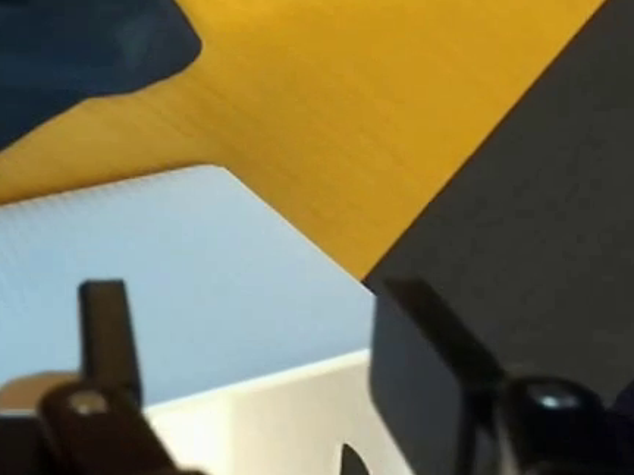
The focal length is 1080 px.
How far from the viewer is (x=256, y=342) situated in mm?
358

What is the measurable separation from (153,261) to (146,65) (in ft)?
0.29

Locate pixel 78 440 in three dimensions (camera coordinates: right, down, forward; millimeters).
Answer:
(-26, 22, 115)

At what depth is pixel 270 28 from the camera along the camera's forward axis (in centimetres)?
46.6

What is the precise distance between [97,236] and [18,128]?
5.8 cm

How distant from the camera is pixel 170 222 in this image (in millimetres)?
432

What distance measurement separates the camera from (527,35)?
1.748 ft

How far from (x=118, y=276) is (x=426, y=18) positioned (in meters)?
0.20

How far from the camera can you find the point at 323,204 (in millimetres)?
525

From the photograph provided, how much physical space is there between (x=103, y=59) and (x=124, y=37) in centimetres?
1.2

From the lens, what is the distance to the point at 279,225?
0.43 m

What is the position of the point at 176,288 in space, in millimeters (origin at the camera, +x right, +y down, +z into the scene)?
(-50, 18, 386)

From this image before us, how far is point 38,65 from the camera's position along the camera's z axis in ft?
1.37

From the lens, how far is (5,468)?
11.7 centimetres

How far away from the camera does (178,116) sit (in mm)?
465

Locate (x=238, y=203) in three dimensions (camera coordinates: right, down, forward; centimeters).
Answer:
(-3.3, -1.4, 45.1)

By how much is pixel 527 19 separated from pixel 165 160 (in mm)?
182
